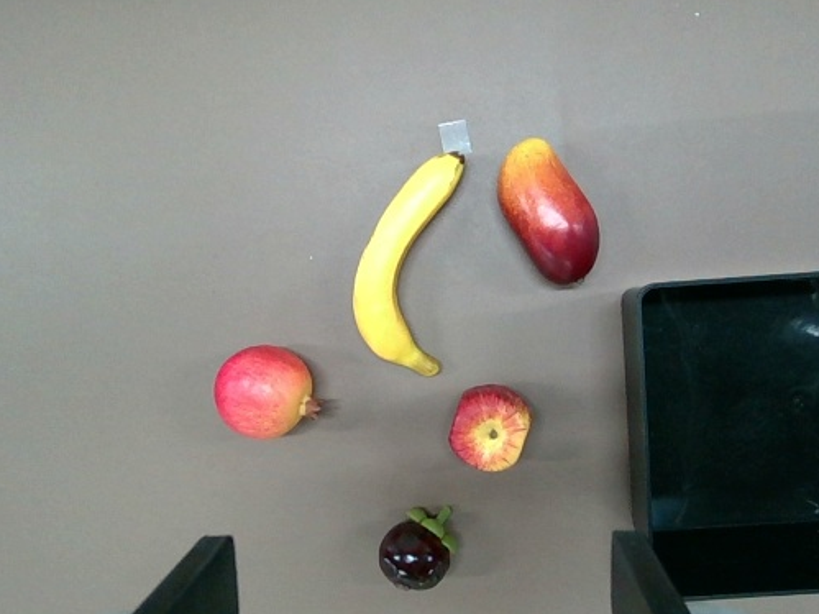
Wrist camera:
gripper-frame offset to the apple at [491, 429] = Right by 28 mm, down by 63 mm and forward by 334 mm.
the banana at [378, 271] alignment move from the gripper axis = Left by 63 mm and up by 60 mm.
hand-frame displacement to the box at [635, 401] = Right by 140 mm, down by 39 mm and forward by 325 mm.
